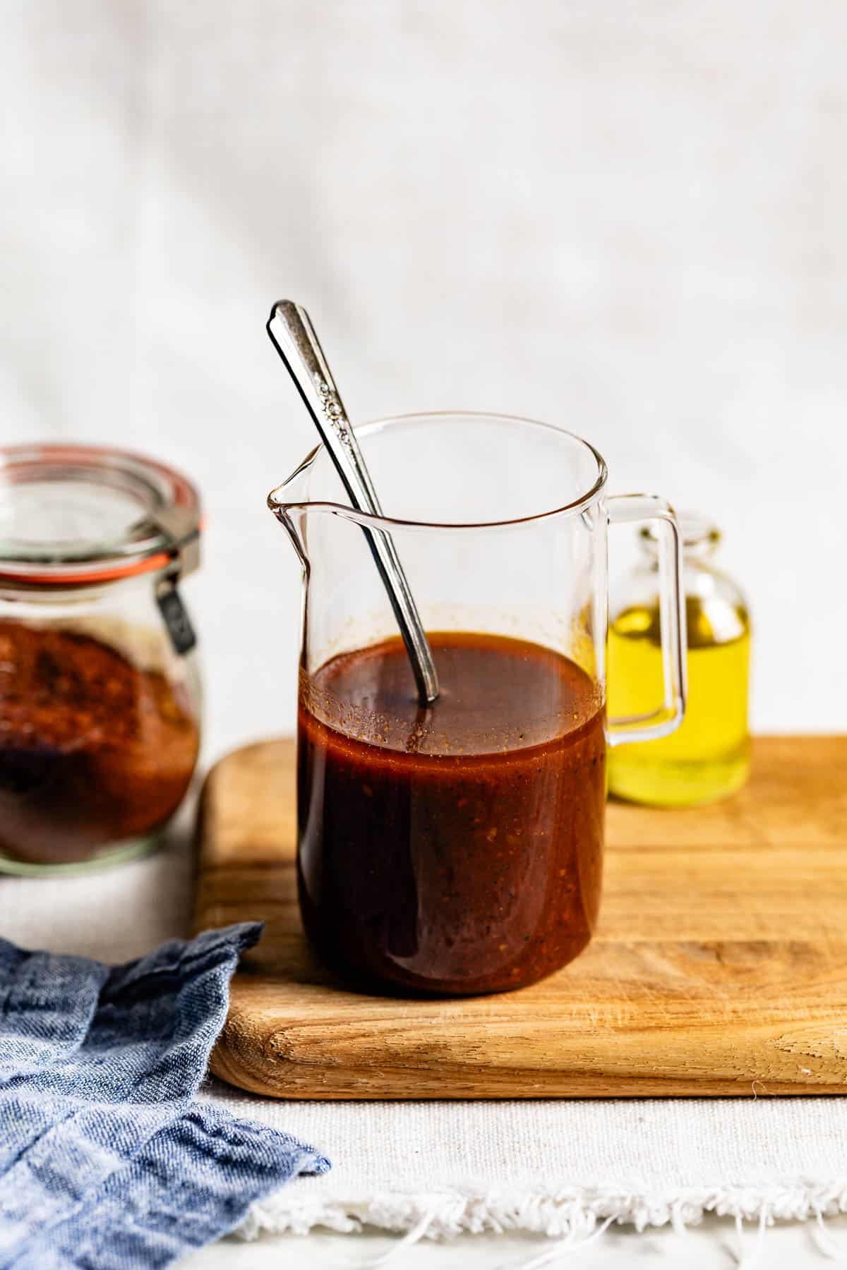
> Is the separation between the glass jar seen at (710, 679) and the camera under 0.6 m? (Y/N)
N
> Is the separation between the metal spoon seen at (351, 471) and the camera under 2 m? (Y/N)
Y
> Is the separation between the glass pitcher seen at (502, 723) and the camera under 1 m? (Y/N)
Y
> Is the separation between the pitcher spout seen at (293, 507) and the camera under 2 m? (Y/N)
Y
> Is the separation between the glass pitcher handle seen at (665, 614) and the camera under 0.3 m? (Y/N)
N
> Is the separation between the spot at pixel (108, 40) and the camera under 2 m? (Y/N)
Y
